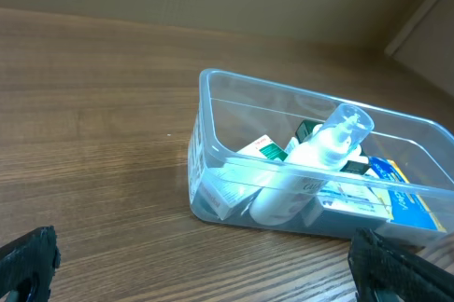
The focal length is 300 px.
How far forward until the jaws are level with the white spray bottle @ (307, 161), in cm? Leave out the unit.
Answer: 15.3
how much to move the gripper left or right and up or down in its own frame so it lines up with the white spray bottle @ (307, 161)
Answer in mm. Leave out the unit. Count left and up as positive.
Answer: [-88, -63]
